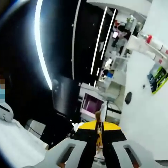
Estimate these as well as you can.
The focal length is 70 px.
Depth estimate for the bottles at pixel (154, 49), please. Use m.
0.147
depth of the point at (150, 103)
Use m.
0.207
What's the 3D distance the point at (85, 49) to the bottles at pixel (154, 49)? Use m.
4.038
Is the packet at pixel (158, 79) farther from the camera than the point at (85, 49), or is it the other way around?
point at (85, 49)
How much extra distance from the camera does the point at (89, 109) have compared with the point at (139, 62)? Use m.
0.351
